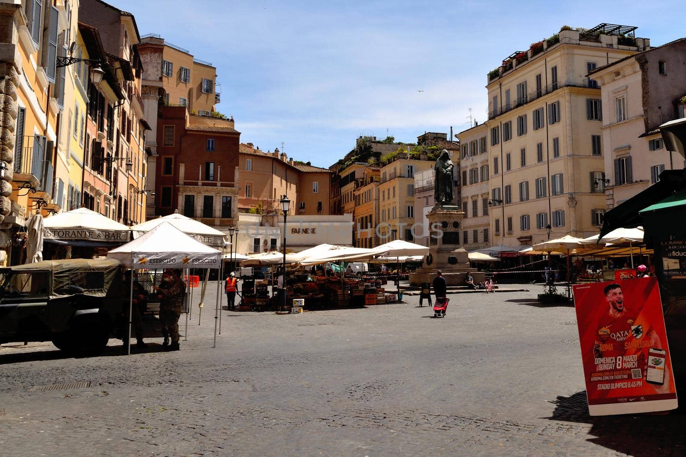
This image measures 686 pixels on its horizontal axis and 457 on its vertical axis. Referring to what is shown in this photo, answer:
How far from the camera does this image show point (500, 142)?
2167 inches

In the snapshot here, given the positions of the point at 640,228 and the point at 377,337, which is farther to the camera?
the point at 640,228

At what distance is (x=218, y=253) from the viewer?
12.5 metres

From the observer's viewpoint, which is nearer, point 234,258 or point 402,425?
point 402,425

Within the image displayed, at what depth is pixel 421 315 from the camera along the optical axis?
1961 centimetres

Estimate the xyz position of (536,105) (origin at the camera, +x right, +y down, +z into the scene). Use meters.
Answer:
(16.40, -10.48, 49.72)

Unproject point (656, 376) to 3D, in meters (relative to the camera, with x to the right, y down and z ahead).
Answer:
(3.20, 1.51, 5.97)

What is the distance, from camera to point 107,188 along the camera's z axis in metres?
33.4

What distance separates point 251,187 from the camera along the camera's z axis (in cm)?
7338

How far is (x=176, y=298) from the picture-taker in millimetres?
11734

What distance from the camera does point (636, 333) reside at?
6055mm

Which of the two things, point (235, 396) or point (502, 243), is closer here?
point (235, 396)

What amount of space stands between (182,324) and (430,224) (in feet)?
58.0

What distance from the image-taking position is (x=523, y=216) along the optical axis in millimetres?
50906

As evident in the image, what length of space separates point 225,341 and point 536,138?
42.4 meters

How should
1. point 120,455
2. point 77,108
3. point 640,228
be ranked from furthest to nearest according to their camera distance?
point 77,108 > point 640,228 > point 120,455

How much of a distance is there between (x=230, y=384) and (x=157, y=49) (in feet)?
194

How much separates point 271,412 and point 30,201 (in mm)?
13350

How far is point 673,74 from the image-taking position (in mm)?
38750

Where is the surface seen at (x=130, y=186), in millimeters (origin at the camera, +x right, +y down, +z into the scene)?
(-15306, -3064, 42281)

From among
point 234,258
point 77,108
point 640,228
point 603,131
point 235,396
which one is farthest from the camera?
point 603,131

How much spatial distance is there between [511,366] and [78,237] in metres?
11.3

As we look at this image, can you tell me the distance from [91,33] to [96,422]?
22444 millimetres
